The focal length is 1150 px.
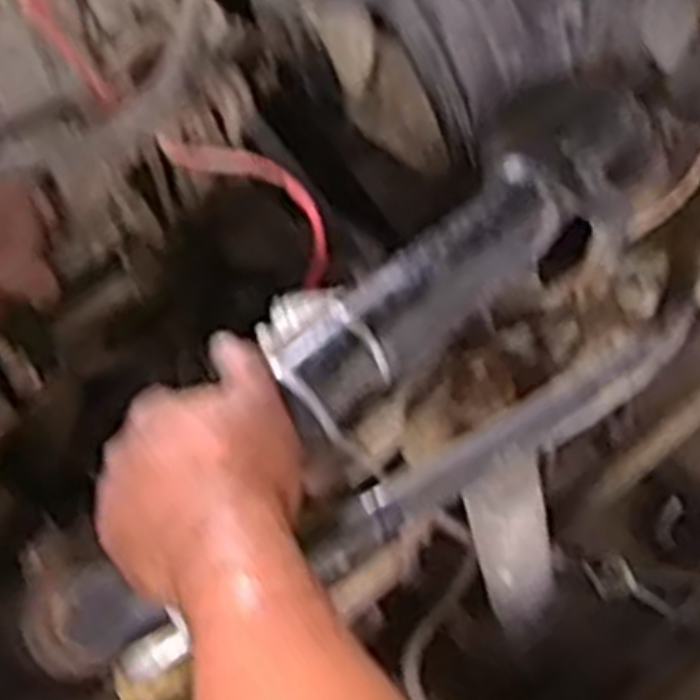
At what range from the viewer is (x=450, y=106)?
2.600ft

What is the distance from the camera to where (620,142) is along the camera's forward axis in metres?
0.749

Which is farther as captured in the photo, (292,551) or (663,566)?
(663,566)

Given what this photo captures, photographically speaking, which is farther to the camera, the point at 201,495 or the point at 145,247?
the point at 145,247

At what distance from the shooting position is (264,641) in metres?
0.458

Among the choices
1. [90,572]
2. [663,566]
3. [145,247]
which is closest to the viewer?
[90,572]

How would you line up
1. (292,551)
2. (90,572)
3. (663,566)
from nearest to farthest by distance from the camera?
(292,551) < (90,572) < (663,566)

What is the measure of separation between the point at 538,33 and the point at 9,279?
1.293 feet

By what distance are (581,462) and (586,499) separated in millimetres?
103

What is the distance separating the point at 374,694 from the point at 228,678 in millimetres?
59

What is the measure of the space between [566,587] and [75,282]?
30.48 inches

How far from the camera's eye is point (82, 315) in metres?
0.862

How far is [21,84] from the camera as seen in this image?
28.33 inches

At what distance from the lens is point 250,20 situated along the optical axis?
959 mm

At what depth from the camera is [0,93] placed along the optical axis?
2.348ft

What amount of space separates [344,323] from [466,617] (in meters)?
0.608

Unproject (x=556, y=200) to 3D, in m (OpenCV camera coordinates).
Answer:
(0.124, -0.090, 0.688)

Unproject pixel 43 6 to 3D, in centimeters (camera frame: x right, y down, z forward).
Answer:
(-17.8, -20.1, 68.2)

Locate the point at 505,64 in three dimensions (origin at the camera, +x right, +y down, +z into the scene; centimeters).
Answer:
(10.9, -19.8, 79.6)

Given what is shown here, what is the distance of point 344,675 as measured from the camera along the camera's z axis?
1.450ft

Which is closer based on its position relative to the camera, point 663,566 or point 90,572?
point 90,572

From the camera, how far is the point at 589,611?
55.20 inches

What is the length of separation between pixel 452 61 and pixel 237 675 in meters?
0.476
